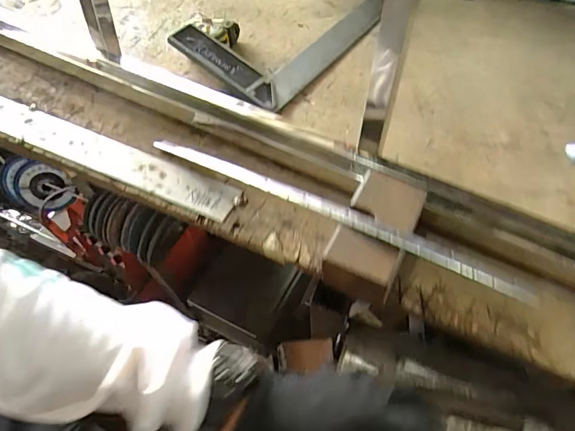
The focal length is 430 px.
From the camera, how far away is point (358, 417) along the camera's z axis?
33.4 cm

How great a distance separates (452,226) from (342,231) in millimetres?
128

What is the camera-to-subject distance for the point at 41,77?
2.055ft

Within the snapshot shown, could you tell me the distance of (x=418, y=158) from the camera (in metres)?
0.505

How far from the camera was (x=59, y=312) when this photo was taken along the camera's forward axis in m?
0.316

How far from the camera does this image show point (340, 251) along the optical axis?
38.1 cm

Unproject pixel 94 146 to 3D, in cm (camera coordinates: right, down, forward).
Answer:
(-24.2, -8.9, 55.0)

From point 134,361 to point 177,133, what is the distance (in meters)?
0.312

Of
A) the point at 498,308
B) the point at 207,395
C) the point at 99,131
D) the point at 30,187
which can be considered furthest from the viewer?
the point at 30,187

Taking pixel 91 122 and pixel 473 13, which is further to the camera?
pixel 473 13

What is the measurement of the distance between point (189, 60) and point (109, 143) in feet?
0.529

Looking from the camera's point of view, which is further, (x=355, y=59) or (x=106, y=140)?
(x=355, y=59)

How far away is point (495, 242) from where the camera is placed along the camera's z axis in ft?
1.373

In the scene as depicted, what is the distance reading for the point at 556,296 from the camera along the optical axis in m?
0.404

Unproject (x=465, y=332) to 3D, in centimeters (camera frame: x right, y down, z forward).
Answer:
(16.7, 10.8, 39.9)

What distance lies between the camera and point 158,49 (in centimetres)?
64.3

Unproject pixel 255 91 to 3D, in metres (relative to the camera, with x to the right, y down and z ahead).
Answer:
(-0.042, -0.167, 0.565)

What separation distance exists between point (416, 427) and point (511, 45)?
1.877 ft

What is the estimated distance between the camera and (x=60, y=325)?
0.315m

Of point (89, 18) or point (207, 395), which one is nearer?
point (207, 395)

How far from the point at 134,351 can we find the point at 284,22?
563mm

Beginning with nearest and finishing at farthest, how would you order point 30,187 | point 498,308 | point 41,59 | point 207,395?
point 207,395 → point 498,308 → point 41,59 → point 30,187

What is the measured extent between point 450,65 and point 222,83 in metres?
0.329
